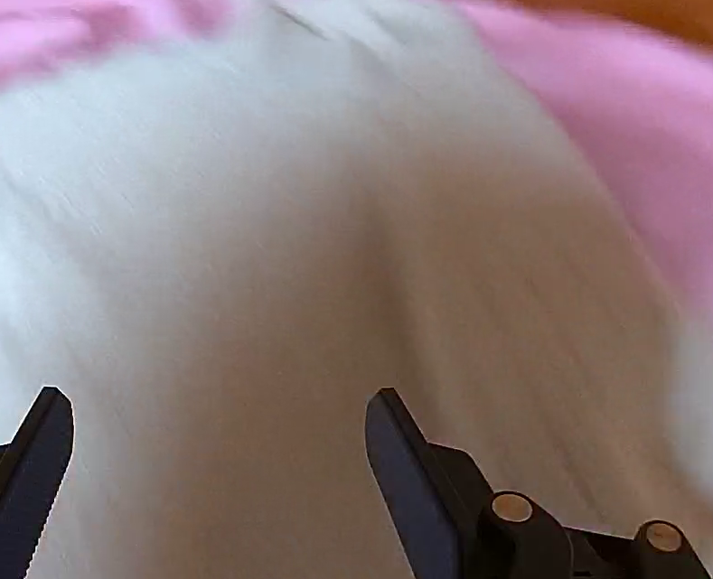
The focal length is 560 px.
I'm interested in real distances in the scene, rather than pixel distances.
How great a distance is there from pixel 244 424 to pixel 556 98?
9.22 inches

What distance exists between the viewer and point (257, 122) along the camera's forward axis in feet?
0.812

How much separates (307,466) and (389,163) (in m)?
0.129

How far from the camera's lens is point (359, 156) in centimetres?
23.9

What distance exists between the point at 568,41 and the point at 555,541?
0.346m

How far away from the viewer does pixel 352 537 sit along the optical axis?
185mm

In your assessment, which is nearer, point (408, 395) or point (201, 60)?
point (408, 395)

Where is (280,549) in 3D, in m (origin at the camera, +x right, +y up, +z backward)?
(-0.023, -0.091, -0.181)

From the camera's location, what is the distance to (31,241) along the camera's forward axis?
0.227 meters

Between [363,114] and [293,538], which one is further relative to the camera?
[363,114]

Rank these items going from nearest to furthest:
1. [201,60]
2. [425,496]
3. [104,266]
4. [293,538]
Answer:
[425,496] < [293,538] < [104,266] < [201,60]

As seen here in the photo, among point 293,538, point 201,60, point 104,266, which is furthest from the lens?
point 201,60

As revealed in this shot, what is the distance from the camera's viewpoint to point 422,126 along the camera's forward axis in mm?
252

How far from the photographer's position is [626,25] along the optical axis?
0.333 m

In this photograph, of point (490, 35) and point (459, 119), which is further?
point (490, 35)

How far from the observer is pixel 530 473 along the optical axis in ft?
0.648

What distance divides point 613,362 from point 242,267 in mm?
154

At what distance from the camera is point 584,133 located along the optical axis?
0.277 meters

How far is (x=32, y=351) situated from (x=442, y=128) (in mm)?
210

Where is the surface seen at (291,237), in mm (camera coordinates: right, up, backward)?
(-26, 21, -225)

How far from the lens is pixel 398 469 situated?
100 mm

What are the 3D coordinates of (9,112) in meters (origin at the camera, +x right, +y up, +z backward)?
(-0.189, 0.100, -0.257)

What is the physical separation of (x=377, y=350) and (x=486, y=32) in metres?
0.240
